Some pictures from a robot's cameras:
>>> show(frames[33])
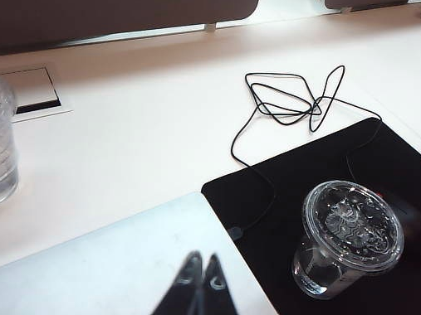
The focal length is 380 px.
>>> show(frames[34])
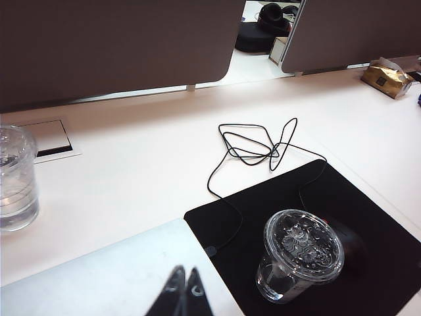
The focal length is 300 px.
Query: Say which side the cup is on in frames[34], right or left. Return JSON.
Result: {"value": "right"}
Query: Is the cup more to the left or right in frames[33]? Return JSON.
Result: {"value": "right"}
